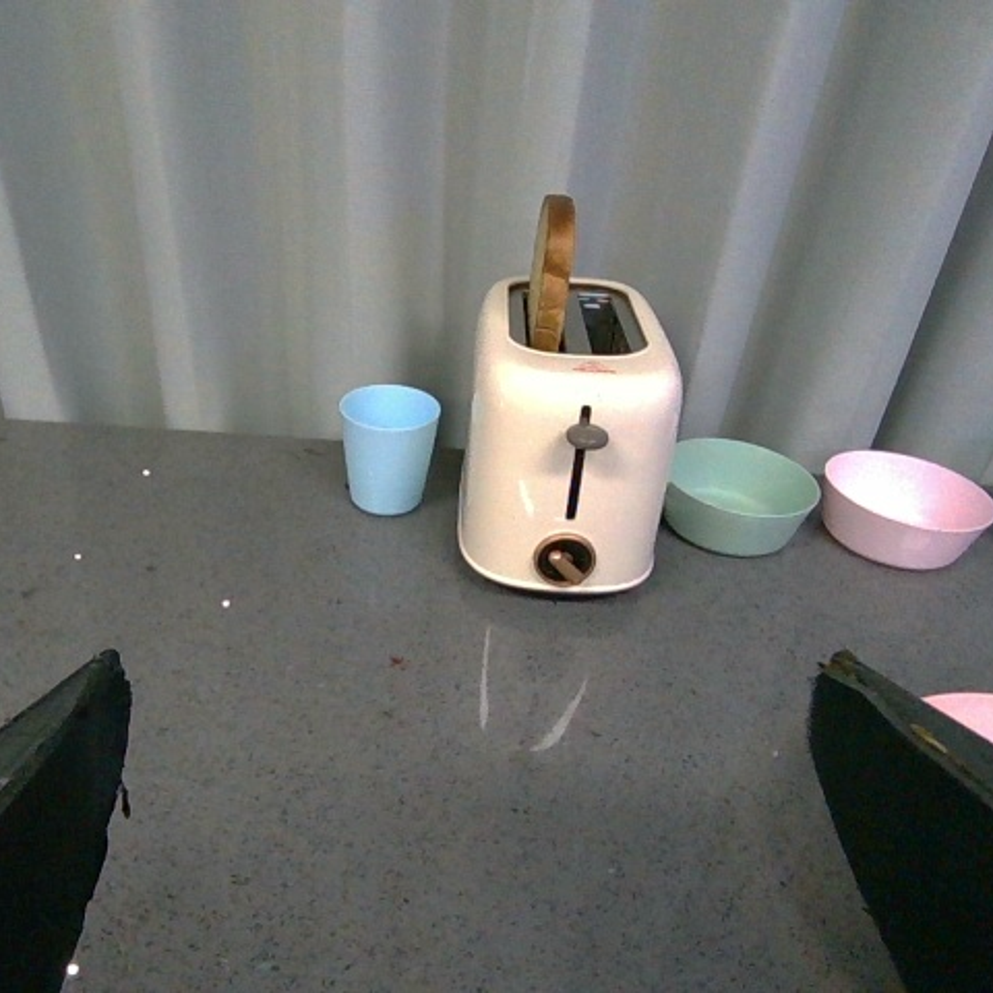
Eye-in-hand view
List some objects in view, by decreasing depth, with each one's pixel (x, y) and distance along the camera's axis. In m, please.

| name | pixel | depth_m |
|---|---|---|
| green bowl | [729, 497] | 0.697 |
| blue cup | [389, 431] | 0.605 |
| brown bread slice | [553, 259] | 0.530 |
| cream toaster | [569, 456] | 0.499 |

